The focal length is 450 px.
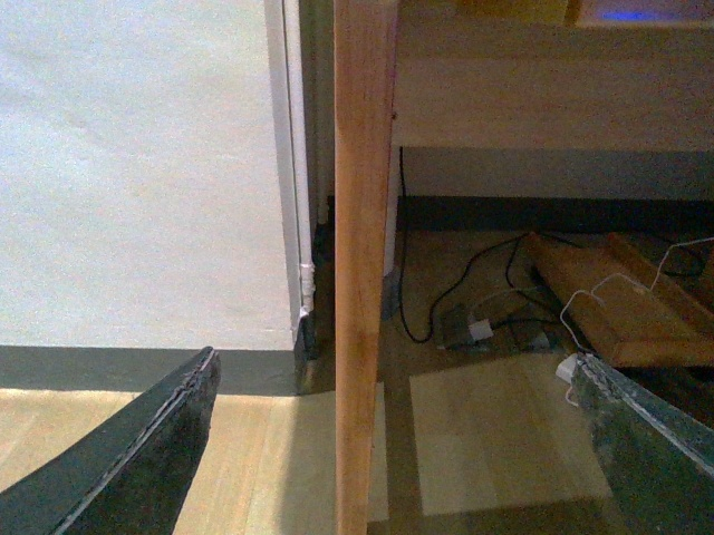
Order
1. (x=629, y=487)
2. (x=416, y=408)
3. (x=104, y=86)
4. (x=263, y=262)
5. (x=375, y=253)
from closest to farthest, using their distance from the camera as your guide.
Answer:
(x=629, y=487)
(x=375, y=253)
(x=104, y=86)
(x=263, y=262)
(x=416, y=408)

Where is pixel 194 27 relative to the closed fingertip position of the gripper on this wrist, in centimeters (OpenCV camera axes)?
(-20.5, -32.1, 43.4)

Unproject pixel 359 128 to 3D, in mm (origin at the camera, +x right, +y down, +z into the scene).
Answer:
(2, -89, 273)

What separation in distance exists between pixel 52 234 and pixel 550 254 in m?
1.10

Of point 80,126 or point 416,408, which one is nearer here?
point 80,126

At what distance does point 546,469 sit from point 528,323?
0.46 meters

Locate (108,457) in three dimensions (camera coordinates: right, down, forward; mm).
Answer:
(-38, 28, 67)

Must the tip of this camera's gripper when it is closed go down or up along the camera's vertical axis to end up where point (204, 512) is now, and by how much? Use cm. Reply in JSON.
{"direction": "down", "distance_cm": 35.7}

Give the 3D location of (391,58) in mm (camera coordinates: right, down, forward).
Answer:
(20, -124, 254)

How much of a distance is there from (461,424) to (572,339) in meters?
0.44

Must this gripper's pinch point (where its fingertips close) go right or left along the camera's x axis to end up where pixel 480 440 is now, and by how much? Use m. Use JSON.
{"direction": "right", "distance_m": 0.224}

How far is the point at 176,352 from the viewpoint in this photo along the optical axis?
0.79 metres

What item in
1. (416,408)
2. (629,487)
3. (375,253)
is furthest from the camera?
(416,408)

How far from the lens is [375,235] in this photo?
0.32 metres

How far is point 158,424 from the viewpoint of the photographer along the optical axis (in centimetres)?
7.6

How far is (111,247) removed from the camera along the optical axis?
68.4 cm

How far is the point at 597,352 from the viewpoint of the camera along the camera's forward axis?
3.063ft

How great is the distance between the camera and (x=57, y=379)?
82.7 centimetres

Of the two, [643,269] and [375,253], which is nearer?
[375,253]

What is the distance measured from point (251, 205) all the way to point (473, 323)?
0.71m

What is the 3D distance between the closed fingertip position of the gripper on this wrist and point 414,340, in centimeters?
102.7

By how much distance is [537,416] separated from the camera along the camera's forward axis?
0.90m

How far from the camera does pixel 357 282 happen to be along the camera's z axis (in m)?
0.36

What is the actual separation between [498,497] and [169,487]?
767 millimetres

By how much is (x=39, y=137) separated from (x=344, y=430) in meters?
0.56

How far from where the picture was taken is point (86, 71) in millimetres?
556
